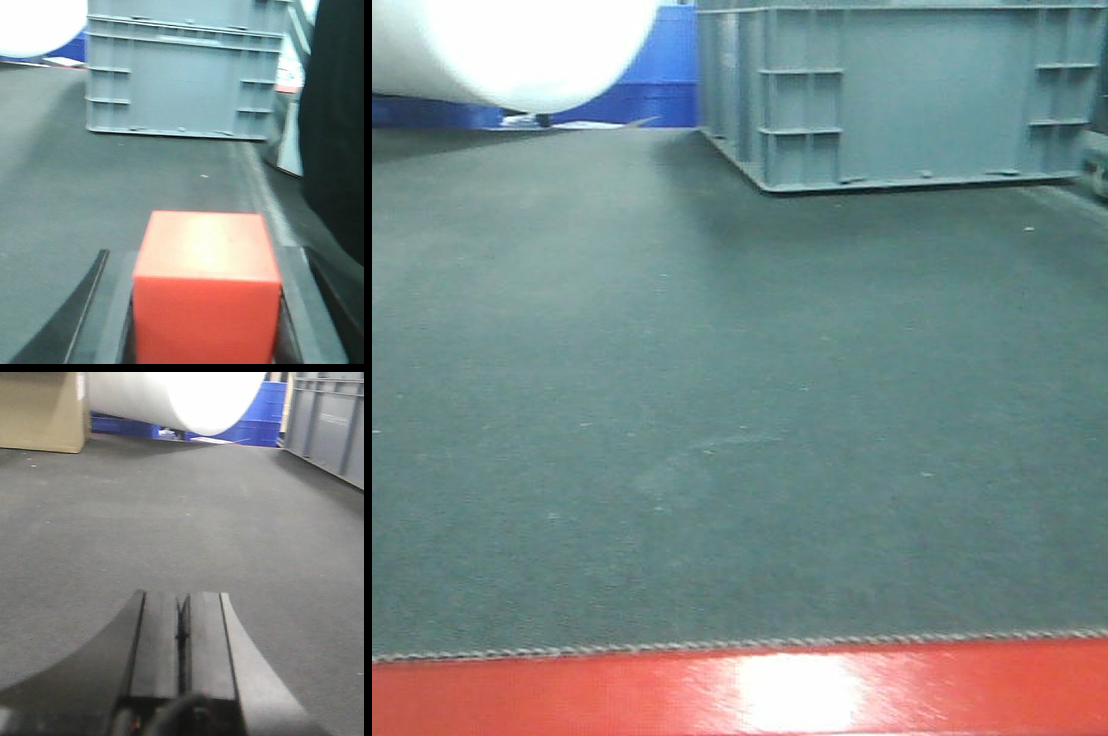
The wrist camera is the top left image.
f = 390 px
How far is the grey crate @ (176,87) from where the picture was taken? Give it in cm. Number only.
82.1

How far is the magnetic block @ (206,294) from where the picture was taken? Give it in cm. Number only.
8.7

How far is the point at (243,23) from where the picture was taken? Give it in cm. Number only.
77.9

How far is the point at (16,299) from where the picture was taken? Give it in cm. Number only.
41.3

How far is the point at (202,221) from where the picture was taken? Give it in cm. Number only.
10.7

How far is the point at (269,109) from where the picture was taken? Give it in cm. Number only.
86.2

